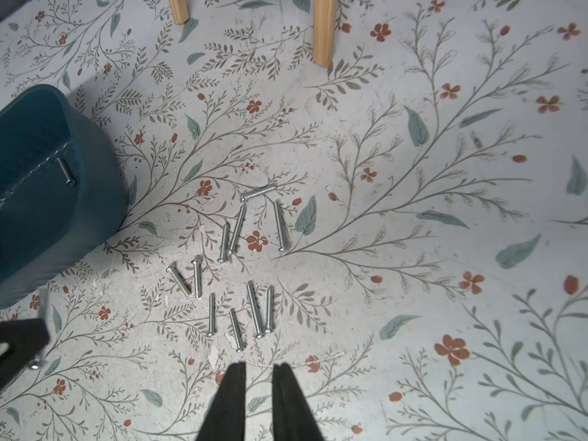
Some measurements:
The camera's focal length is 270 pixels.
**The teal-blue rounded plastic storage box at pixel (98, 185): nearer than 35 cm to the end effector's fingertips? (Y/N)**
Y

